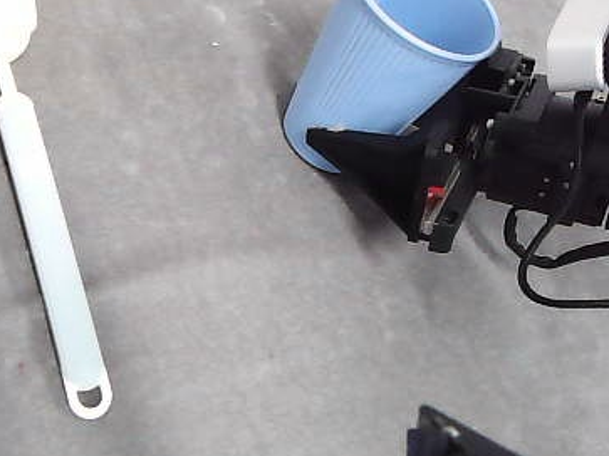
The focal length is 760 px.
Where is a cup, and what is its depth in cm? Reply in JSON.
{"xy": [398, 36], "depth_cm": 34.6}
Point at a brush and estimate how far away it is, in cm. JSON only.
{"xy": [36, 213], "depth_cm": 35.5}
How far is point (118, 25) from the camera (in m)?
0.459
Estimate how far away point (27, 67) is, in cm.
42.1
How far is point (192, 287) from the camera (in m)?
0.385
